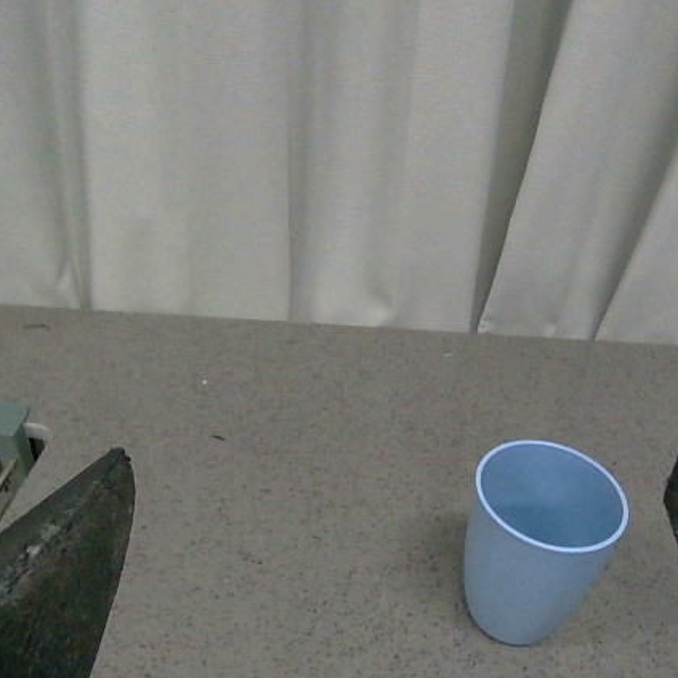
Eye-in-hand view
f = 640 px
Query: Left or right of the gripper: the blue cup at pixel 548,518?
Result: The answer is right.
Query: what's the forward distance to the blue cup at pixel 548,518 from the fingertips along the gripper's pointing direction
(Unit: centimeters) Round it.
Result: Approximately 20cm.
